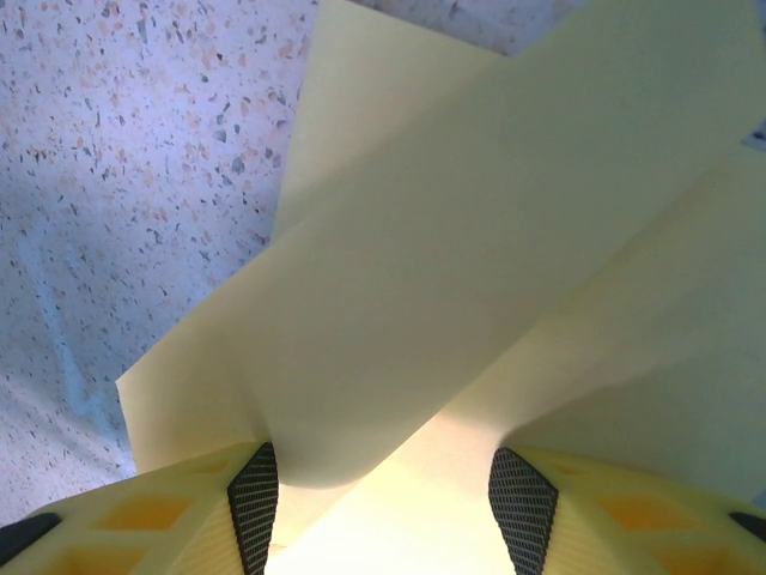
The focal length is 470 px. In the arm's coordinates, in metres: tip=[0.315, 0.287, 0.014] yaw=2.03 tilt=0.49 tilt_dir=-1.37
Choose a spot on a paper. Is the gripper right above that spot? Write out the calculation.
Paper: pixel (479, 240)
Going straight down, the gripper lands at: (406, 446)
Offset right in the picture ~ 0.014 m
Offset up in the picture ~ 0.046 m
Picture right, in the arm's axes = (cos(yaw), sin(yaw)) = (cos(2.03), sin(2.03)) = (-0.443, 0.896)
Picture up, in the arm's axes = (-sin(yaw), cos(yaw)) = (-0.896, -0.443)
Move = offset right * picture right + offset up * picture up = 0.014 * (-0.443, 0.896) + 0.046 * (-0.896, -0.443) = (-0.047, -0.008) m
Goal = tip + move = (0.315, 0.287) + (-0.047, -0.008) = (0.268, 0.279) m
Distance to move = sqrt((-0.047)**2 + (-0.008)**2) = 0.048 m
Lined up (within 0.02 m)? 0.048 >= 0.02, so no
